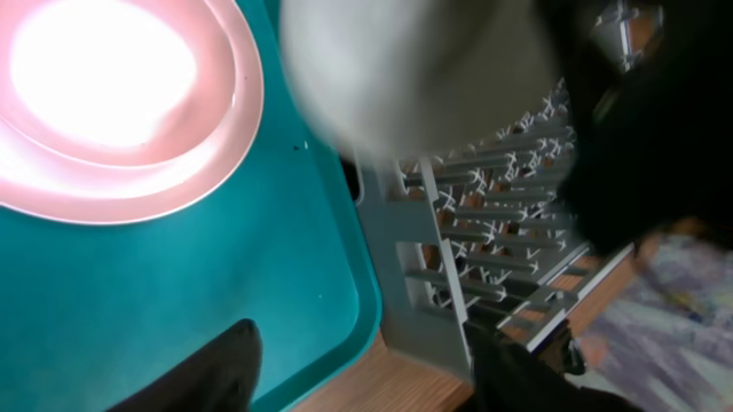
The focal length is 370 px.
sideways offset of the pale pink bowl located at (62, 188) from fingertips - Left: 18 cm
axial distance tip to the pale pink bowl located at (62, 188) - 13 cm
